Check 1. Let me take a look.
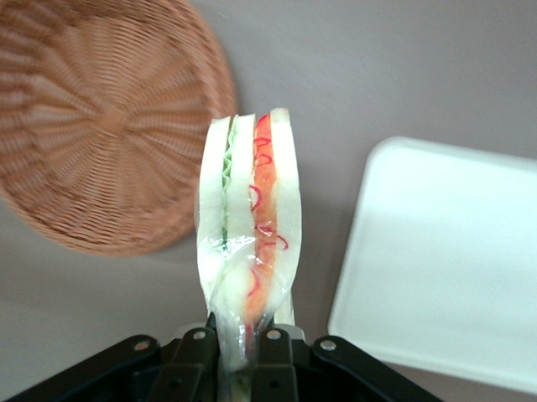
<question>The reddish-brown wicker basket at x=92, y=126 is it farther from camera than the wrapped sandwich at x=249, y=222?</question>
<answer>yes</answer>
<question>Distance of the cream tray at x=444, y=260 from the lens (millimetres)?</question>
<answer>375 millimetres</answer>
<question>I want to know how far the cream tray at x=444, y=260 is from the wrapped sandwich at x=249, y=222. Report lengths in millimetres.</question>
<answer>310 millimetres</answer>
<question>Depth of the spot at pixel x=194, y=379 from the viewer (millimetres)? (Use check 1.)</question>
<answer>87 millimetres</answer>
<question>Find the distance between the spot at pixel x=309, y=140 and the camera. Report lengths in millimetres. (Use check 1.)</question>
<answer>364 millimetres</answer>
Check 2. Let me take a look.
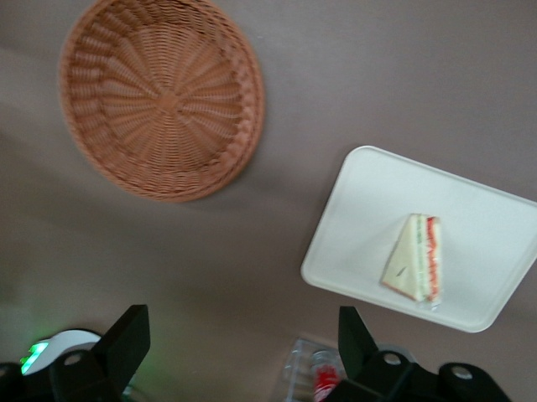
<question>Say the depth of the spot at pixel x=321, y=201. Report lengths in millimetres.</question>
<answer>552 millimetres</answer>
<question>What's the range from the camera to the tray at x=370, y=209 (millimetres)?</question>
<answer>551 millimetres</answer>
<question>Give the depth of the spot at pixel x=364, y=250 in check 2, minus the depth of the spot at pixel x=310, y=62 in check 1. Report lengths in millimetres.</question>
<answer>229 millimetres</answer>
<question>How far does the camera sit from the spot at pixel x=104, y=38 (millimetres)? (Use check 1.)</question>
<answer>349 millimetres</answer>
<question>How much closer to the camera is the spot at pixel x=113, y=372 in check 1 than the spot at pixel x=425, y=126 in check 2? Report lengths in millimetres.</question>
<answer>410 millimetres</answer>
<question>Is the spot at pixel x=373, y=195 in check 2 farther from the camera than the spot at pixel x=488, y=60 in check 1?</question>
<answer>yes</answer>
